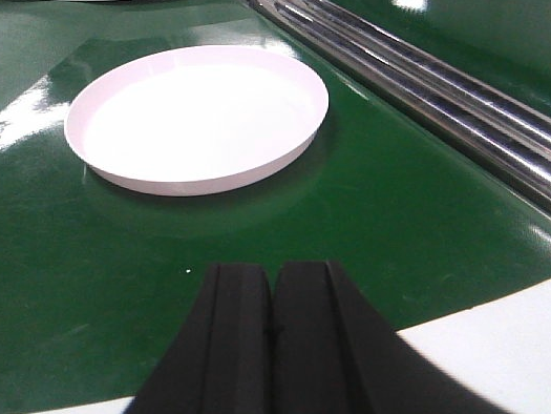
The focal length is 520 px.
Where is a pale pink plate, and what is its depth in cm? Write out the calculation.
Pixel: (200, 120)
Edges: (67, 139), (327, 102)
Span in the image = sqrt((327 - 67)^2 + (139 - 102)^2) = 263 px
Physical span ≈ 17.8 cm
Distance = focal length * physical span / span in the image = 520 * 17.8 / 263 = 35.2 cm
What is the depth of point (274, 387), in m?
0.078
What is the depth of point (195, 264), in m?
0.285
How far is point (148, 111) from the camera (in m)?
0.399
